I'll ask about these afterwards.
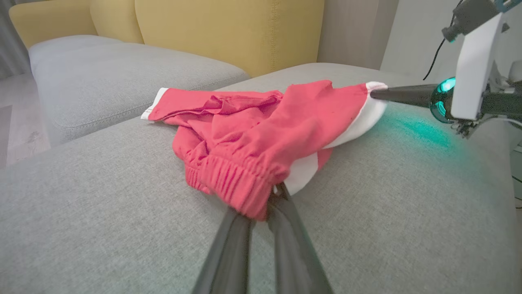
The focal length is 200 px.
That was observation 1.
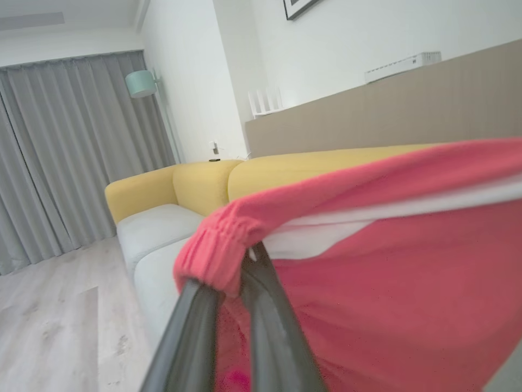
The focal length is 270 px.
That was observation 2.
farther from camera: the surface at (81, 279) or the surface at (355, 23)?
The surface at (81, 279)
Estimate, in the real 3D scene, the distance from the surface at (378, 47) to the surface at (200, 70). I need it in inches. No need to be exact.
50 inches
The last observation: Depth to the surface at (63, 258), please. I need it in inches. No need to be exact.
100 inches
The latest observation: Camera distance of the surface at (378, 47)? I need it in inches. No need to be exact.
46 inches
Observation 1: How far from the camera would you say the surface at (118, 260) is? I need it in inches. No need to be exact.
5 inches
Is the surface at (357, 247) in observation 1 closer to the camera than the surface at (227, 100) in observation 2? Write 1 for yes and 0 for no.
1
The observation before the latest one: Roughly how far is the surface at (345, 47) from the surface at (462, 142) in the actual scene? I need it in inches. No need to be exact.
26 inches
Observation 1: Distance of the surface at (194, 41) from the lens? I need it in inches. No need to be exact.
34 inches
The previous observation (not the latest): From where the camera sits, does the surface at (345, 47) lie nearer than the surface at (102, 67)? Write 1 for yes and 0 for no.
0
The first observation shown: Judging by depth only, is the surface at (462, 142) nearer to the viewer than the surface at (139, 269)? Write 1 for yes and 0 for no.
0
